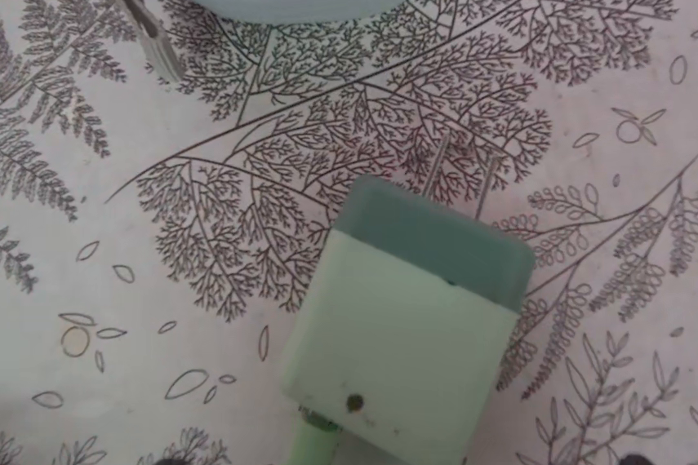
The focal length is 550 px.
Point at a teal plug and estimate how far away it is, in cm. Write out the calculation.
Position in the image: (408, 316)
Opposite edges: (310, 288), (499, 367)
Size in the image = √((499 - 310)² + (367 - 288)²) = 205 px
Real size ≈ 3.9 cm
Depth = focal length × real size / size in the image = 550 × 3.9 / 205 = 10.5 cm
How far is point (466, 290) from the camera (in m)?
0.11
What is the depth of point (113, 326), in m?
0.14
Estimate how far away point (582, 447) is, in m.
0.12
